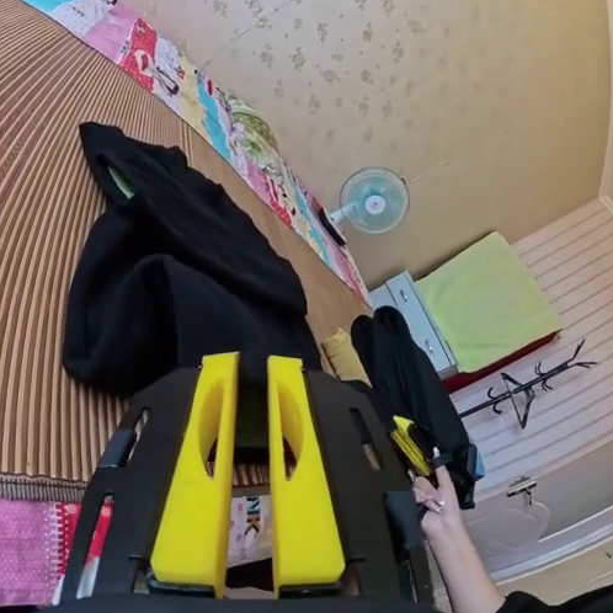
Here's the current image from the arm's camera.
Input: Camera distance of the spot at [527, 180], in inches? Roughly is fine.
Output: That's 105 in.
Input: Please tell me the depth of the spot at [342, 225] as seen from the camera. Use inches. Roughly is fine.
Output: Somewhere near 93 in.
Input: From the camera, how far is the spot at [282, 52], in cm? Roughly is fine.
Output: It's about 158 cm away.
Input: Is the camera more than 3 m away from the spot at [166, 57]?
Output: nope
